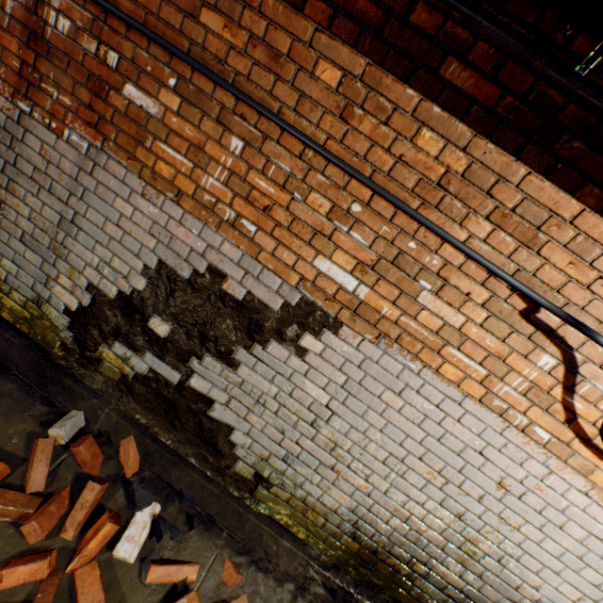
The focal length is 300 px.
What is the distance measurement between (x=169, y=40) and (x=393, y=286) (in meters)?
1.92

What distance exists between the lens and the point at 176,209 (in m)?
1.96

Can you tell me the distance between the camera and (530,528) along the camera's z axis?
1966 millimetres

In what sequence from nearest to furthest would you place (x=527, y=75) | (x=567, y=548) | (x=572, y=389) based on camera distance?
(x=527, y=75), (x=572, y=389), (x=567, y=548)

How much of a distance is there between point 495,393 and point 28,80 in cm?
357

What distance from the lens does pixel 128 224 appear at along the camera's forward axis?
205cm

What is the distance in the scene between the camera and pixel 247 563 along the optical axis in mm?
2158

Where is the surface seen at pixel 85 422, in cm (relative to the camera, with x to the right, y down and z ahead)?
(-165, 92, 230)

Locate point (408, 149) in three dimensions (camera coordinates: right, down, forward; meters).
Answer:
(0.56, -0.79, 1.57)

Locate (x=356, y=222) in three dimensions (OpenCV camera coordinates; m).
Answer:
(0.32, -0.46, 1.75)

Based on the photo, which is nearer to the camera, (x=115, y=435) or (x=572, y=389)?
(x=572, y=389)

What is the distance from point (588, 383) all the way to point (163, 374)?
2.68 meters

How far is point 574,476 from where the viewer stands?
6.06 feet

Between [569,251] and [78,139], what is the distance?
298cm

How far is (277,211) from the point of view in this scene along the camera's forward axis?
1.84 metres

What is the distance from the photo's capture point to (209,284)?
202cm

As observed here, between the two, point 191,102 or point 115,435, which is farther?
point 115,435

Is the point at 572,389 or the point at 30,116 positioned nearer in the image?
the point at 572,389

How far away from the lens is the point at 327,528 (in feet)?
7.36

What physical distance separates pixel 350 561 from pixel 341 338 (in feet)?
5.73

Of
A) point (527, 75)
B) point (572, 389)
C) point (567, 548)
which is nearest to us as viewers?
point (527, 75)

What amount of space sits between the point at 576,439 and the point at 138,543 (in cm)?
278

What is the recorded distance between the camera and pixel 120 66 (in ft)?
5.98
